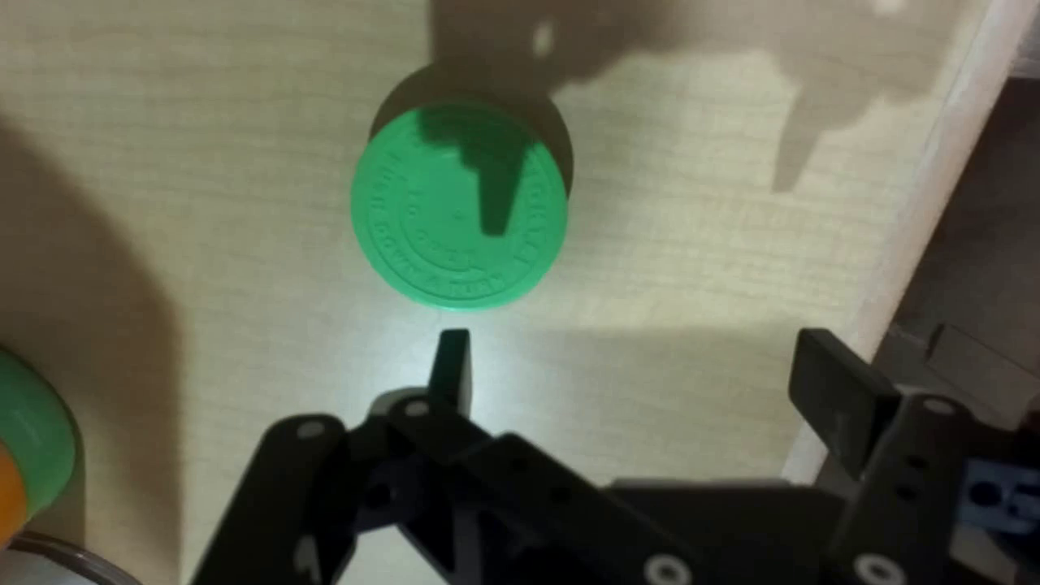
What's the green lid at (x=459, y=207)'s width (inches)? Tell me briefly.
2.7 in, roughly.

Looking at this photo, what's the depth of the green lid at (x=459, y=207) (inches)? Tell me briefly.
7.7 in.

